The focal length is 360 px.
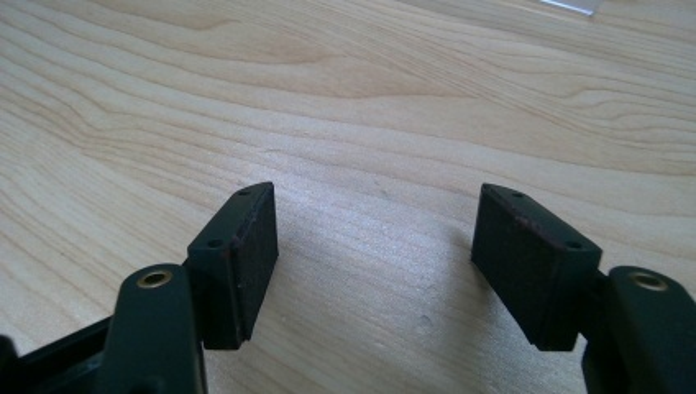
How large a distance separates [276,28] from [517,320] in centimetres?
14.6

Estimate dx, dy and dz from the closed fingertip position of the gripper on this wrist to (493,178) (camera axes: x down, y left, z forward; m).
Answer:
(-0.013, -0.040, 0.007)

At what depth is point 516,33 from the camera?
0.156 m

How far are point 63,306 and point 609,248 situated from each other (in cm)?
16.0

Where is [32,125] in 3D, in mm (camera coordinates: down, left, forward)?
(-26, 116, 130)

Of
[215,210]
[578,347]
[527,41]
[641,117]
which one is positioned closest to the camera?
[578,347]

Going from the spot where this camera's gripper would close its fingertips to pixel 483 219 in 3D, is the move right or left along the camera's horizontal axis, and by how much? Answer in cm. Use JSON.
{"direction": "right", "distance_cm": 2.5}

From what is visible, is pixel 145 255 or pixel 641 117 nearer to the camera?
pixel 145 255

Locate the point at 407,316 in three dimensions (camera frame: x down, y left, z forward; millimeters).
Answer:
(33, -17, 98)

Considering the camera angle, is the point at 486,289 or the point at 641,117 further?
the point at 641,117

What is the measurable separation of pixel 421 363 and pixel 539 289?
0.039m

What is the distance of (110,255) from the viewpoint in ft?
0.347

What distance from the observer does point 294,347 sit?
94 millimetres

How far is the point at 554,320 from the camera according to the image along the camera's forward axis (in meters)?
0.067

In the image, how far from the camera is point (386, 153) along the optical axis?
124mm

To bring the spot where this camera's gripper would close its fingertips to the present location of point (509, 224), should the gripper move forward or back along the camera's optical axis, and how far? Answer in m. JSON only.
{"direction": "back", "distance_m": 0.035}

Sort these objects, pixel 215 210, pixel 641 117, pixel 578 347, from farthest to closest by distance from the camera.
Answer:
pixel 641 117 > pixel 215 210 > pixel 578 347

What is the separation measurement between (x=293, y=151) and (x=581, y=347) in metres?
0.102

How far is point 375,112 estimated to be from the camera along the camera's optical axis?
13.4 cm

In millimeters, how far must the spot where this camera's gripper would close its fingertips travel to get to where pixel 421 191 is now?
18

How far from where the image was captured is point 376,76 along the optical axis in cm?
14.3

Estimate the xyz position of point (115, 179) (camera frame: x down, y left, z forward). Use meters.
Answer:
(-0.006, 0.077, 0.119)

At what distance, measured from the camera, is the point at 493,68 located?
0.146 meters

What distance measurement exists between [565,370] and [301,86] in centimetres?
12.5

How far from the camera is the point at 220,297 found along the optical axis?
63 millimetres

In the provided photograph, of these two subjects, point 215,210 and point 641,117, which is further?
point 641,117

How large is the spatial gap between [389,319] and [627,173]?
0.097 meters
